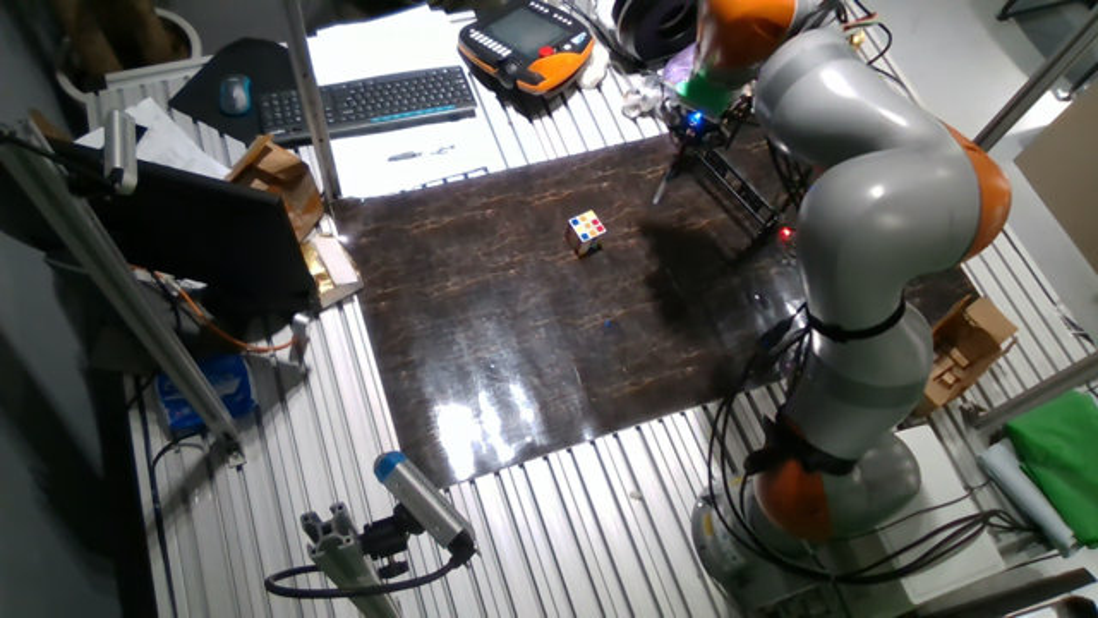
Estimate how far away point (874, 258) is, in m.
0.768
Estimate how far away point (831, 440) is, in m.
0.912
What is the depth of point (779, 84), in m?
0.906
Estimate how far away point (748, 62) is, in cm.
106.6
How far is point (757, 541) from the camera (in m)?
1.148
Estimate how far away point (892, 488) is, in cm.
97.2
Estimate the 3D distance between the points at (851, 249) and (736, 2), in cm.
39.8
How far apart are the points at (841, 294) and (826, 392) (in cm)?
15.4
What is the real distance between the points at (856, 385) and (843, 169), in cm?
24.4
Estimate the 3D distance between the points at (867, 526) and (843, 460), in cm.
11.0
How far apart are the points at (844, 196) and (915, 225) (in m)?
0.071
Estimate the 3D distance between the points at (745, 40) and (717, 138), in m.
0.310
